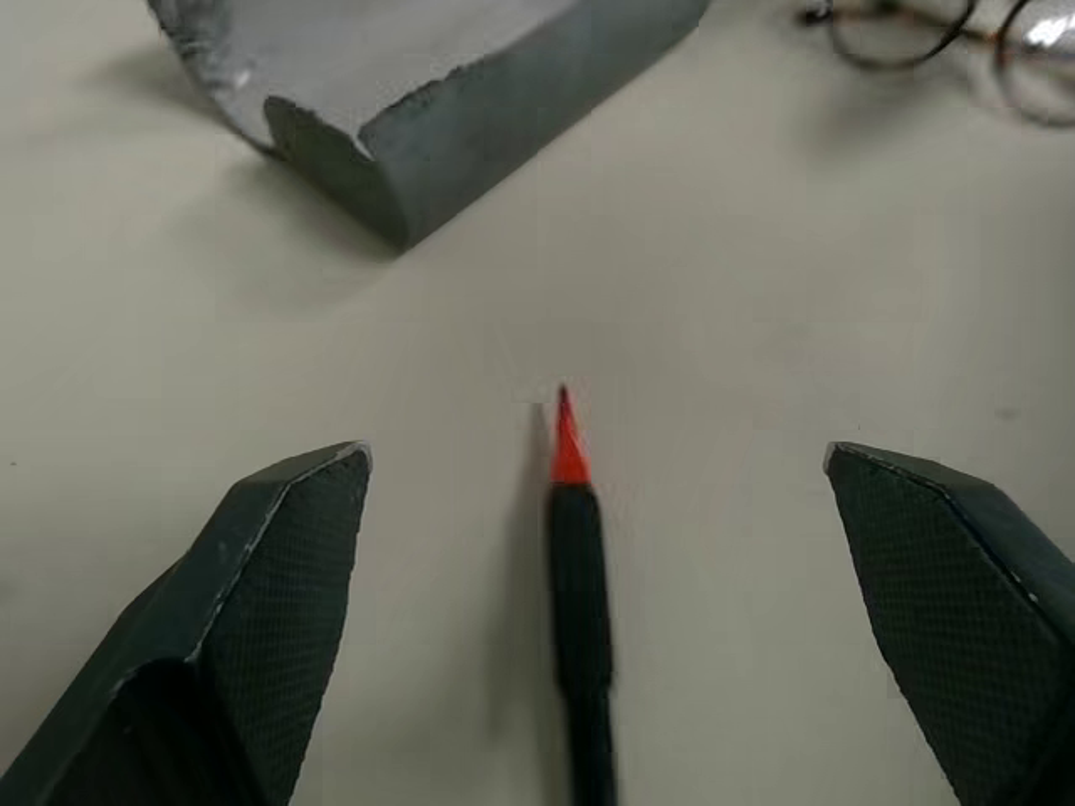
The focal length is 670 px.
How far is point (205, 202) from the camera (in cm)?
19.3
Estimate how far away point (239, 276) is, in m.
0.181
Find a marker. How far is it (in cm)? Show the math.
Pixel: (582, 588)
Edge pixels: (552, 599), (607, 594)
Size in pixels = sqrt((607 - 552)**2 + (599 - 594)**2) = 55 px
Actual size ~ 1.1 cm
Depth = focal length * actual size / size in pixels = 670 * 1.1 / 55 = 13.4 cm
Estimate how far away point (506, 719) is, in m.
0.130
